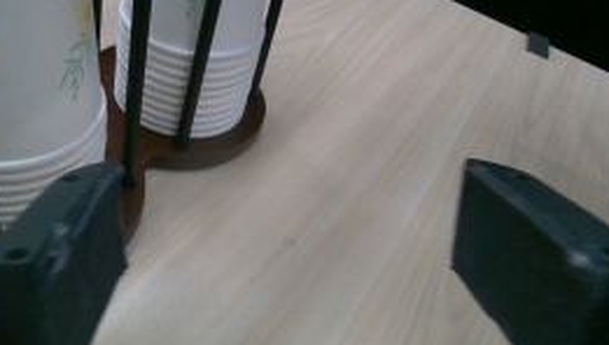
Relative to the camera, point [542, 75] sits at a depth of 18.2 in.
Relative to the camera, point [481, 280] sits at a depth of 3.8 in.
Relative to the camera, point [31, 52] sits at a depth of 5.4 in.
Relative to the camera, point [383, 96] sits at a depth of 14.3 in.
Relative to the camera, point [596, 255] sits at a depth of 2.8 in.
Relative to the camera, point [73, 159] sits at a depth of 6.8 in.
